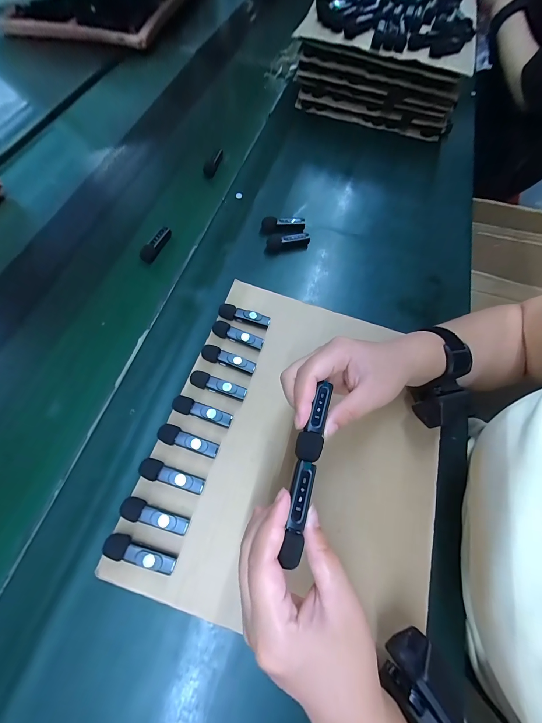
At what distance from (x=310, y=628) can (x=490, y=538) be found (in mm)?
164

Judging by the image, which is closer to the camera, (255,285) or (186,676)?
(186,676)

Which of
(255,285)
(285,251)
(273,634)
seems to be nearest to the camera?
(273,634)

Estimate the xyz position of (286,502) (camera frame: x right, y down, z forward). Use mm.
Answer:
(11, 96, 196)

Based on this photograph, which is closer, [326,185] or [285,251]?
[285,251]

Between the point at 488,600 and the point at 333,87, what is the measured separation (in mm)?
758

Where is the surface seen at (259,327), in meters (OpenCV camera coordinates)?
(-0.015, -0.043, 0.364)

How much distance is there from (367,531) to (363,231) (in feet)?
1.443

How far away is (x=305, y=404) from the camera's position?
0.222 m

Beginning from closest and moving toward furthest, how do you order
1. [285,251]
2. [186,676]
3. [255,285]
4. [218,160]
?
[186,676]
[255,285]
[285,251]
[218,160]

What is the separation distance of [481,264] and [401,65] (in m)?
0.445

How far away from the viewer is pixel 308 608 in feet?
0.558

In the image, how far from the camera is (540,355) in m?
0.321

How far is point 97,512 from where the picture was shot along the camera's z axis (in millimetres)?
277

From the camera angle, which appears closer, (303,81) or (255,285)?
(255,285)

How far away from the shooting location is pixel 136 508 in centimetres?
26.9

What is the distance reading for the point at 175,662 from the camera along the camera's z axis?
0.795 ft

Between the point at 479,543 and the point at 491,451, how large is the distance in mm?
76

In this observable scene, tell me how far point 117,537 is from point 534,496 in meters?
0.342

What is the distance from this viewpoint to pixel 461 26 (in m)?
0.452

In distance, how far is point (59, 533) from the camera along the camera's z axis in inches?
10.64

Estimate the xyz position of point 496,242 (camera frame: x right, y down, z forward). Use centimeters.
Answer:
(51.3, -27.1, 65.3)

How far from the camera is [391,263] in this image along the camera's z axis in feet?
1.481
